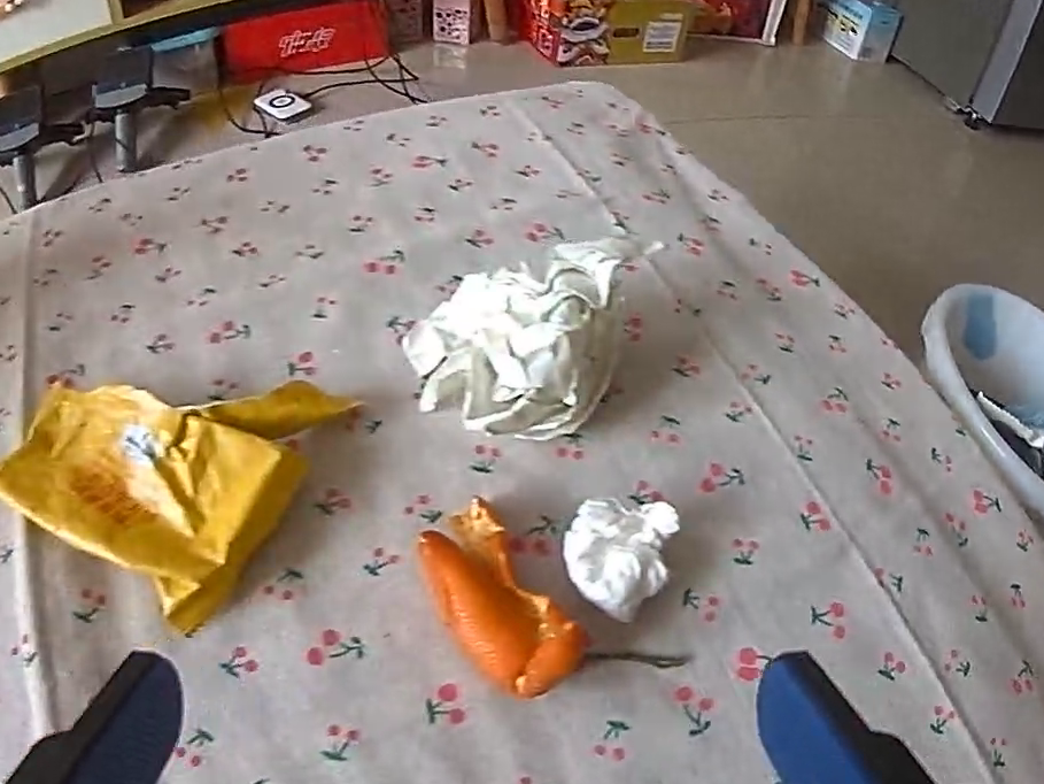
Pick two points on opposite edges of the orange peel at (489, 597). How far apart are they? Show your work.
Actual size ≈ 6.2 cm
Edges: (439, 531), (556, 685)
Apparent size = √((556 - 439)² + (685 - 531)²) = 193 px
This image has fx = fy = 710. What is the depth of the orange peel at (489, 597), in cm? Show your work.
Distance from the camera = focal length × actual size / apparent size = 710 × 6.2 / 193 = 22.8 cm
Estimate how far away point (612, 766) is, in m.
0.20
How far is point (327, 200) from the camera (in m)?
0.35
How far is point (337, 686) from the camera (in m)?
0.22
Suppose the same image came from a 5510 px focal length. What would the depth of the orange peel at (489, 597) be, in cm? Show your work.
Distance from the camera = focal length × actual size / apparent size = 5510 × 6.2 / 193 = 177.0 cm
